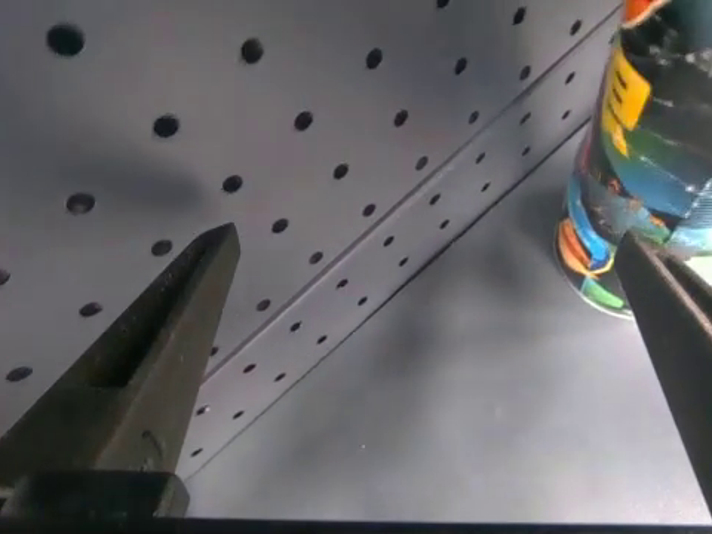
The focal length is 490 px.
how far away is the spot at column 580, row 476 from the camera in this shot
0.167 metres.
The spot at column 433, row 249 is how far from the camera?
0.216 metres.
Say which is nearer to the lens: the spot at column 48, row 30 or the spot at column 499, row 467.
The spot at column 48, row 30.
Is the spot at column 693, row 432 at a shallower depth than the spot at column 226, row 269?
Yes.
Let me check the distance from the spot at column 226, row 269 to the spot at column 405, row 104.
0.074 metres.
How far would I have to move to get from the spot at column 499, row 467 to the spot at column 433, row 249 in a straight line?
0.092 metres.
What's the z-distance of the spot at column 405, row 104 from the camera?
0.151 metres.
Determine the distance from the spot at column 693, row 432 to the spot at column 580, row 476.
0.089 metres.
